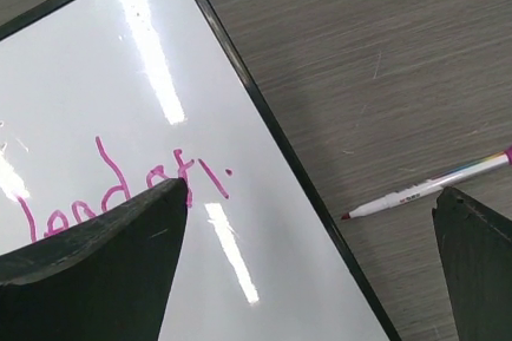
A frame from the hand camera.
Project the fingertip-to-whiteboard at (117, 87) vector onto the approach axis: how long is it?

Around 7.6cm.

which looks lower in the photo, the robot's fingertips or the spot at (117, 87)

The robot's fingertips.

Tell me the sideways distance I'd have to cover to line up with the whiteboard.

Left by 9.2cm.

